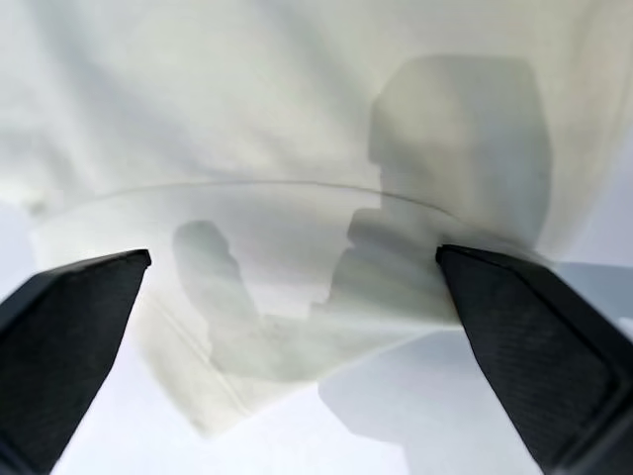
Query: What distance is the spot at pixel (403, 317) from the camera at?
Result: Approximately 9.5 centimetres.
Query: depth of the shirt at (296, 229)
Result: Approximately 10.9 centimetres.
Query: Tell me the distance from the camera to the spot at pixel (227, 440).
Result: Approximately 12.0 centimetres.
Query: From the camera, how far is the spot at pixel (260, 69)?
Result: Approximately 10.7 centimetres.
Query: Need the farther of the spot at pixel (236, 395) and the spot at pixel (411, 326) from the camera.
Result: The spot at pixel (236, 395).
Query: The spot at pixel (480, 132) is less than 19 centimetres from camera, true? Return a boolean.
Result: True
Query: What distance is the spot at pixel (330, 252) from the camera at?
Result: Approximately 10.1 centimetres.
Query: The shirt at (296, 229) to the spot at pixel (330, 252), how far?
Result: Approximately 1.7 centimetres.
